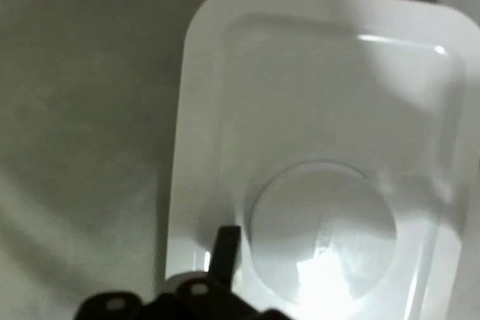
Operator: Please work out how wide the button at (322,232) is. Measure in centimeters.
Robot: 5.8 cm
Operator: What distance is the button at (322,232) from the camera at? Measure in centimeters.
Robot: 18.7 cm
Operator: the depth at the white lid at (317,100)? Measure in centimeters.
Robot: 18.3 cm
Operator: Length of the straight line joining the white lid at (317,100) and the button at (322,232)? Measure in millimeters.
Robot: 52 mm
